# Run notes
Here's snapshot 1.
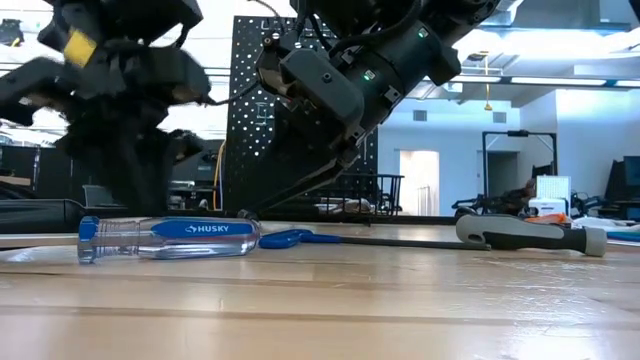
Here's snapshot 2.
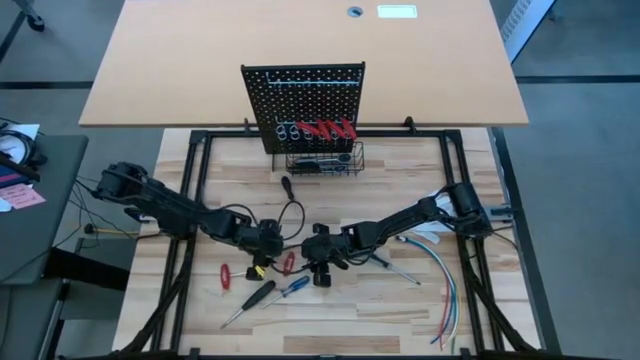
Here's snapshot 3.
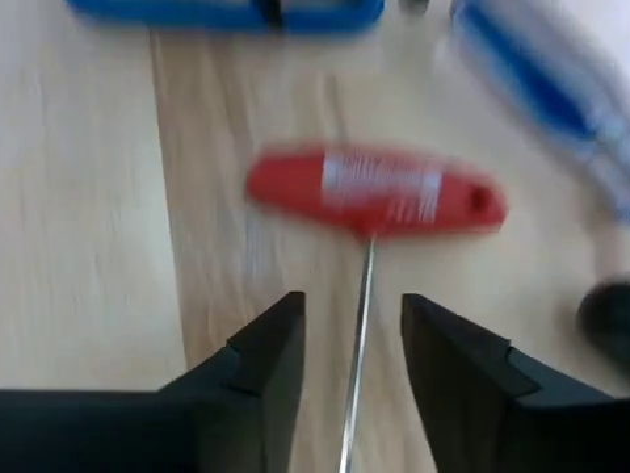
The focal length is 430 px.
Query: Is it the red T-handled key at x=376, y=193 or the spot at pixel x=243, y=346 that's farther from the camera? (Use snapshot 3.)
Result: red T-handled key at x=376, y=193
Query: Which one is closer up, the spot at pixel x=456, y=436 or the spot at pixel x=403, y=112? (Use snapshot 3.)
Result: spot at pixel x=456, y=436
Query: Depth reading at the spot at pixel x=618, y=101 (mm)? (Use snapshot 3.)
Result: 125
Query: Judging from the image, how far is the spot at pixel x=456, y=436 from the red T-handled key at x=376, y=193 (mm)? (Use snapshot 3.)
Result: 64
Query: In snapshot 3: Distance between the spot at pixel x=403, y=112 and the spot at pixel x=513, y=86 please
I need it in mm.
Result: 34
